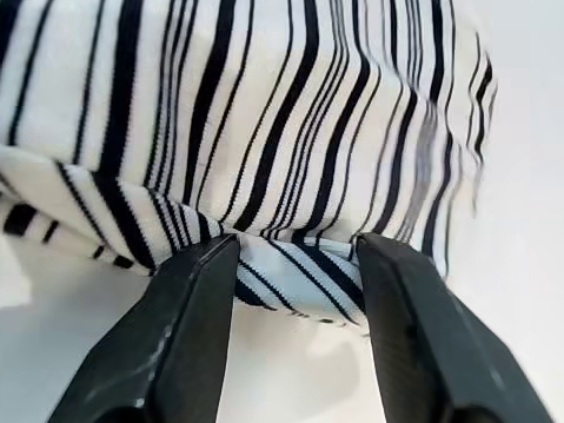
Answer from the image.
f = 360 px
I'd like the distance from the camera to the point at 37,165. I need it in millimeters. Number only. 72
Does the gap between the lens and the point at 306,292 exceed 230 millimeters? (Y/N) N
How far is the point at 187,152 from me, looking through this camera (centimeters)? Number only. 9.0
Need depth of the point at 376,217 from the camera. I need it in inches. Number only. 4.8
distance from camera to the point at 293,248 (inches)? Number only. 4.2
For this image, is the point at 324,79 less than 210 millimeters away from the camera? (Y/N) Y
